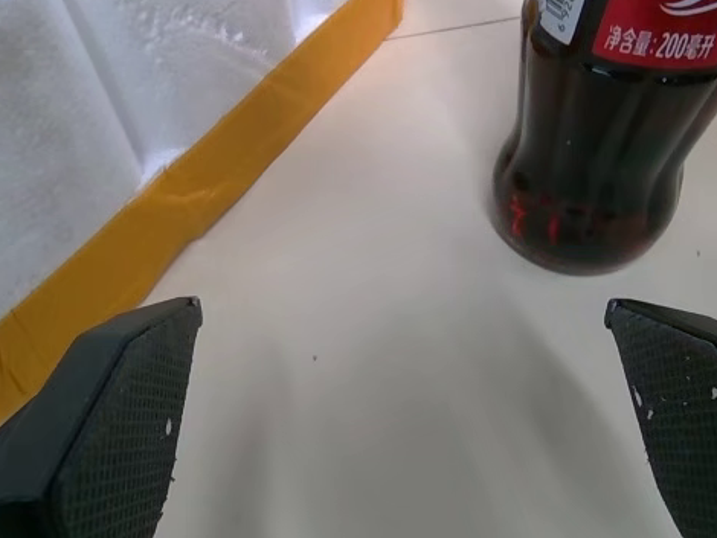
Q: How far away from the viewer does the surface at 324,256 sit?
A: 0.193 m
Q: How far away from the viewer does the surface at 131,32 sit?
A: 0.160 m
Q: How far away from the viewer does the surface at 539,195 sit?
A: 0.182 m
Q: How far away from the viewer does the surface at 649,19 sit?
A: 0.125 m
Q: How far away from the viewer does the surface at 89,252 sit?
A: 0.170 m
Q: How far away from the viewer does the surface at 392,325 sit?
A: 0.176 m
